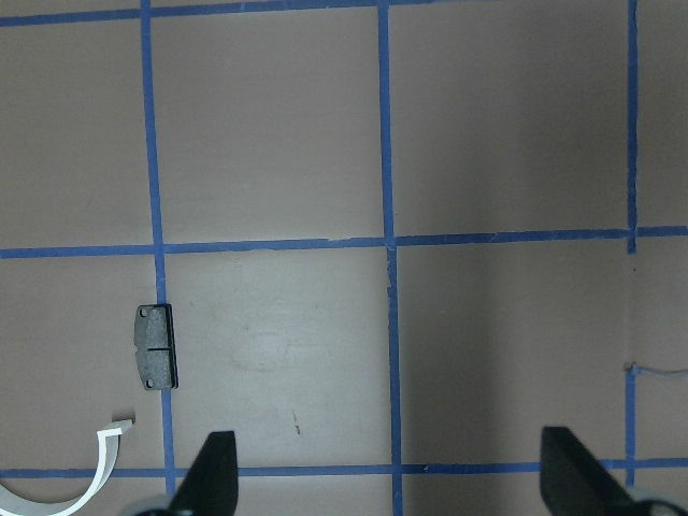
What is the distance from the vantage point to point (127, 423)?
1.714 feet

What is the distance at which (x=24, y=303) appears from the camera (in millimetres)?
526

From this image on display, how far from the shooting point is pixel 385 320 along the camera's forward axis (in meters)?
0.515

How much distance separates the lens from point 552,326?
510mm

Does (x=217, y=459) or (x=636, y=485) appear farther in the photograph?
(x=636, y=485)

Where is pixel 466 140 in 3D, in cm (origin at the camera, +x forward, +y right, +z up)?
(50.2, 12.0, 12.1)

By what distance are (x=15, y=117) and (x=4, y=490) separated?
40.1 cm

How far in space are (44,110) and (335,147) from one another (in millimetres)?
304

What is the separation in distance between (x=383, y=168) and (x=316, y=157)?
6.9 cm

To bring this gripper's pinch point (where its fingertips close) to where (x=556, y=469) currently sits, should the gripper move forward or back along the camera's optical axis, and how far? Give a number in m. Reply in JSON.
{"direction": "back", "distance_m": 0.026}

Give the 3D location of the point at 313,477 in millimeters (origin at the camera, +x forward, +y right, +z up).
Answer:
(527, -35, -230)

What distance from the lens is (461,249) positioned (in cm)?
50.8

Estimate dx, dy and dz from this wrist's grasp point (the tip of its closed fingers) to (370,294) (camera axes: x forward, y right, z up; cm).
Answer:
(35.4, 1.2, 2.2)

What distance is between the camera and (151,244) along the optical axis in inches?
20.40

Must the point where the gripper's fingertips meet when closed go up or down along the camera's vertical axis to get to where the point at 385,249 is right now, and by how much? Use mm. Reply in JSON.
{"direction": "up", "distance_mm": 68}

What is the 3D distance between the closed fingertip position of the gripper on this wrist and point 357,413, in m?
0.376

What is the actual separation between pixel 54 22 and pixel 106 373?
14.46 inches

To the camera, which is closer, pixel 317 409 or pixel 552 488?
pixel 552 488

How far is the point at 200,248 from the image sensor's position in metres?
0.517

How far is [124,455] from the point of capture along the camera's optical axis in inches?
20.97

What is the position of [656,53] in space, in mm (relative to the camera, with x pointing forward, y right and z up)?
(490, 306, 205)

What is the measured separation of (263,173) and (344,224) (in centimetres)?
9.7

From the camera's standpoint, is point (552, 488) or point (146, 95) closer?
point (552, 488)

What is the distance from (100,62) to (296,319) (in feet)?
1.084

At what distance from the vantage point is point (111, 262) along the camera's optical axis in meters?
0.521
